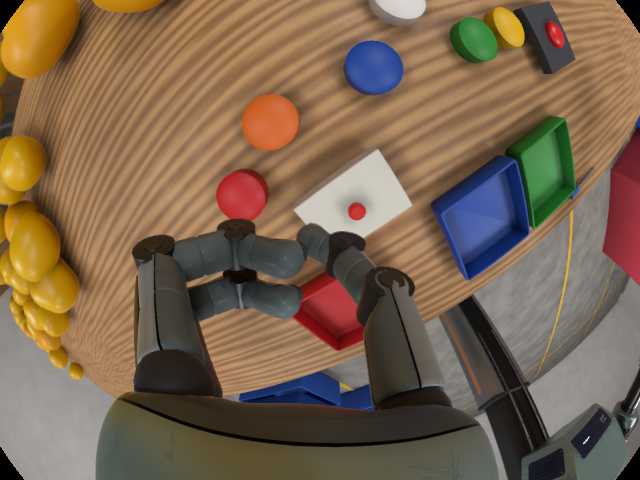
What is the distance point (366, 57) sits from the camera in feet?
0.684

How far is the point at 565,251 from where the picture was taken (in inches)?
52.53

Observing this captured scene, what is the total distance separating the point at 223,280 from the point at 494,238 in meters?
0.471

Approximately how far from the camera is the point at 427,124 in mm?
278

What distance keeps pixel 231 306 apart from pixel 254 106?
0.244m

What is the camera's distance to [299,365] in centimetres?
55.4

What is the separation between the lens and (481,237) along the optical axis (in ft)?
1.183

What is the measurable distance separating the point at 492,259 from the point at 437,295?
0.464 feet

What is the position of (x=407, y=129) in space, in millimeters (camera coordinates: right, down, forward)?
(124, -156, 283)

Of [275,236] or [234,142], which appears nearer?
[234,142]

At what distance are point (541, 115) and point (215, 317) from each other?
0.807m

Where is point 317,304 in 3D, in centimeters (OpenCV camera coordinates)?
(-0.5, 12.4, 43.0)

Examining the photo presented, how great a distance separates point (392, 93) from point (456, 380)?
11.220 ft

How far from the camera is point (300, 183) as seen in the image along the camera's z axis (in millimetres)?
323

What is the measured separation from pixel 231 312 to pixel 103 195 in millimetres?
380

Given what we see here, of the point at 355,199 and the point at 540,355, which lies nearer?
the point at 355,199

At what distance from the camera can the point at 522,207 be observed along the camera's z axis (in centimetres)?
29.6

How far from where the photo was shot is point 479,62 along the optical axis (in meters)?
0.211

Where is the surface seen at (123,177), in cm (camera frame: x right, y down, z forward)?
(-36.3, -11.5, 30.3)

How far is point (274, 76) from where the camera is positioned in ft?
0.814

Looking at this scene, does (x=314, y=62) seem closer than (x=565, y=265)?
Yes

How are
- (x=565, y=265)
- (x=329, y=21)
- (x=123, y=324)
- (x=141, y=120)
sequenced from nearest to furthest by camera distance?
(x=329, y=21) < (x=141, y=120) < (x=123, y=324) < (x=565, y=265)

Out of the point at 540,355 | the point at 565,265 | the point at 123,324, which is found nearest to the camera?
the point at 123,324
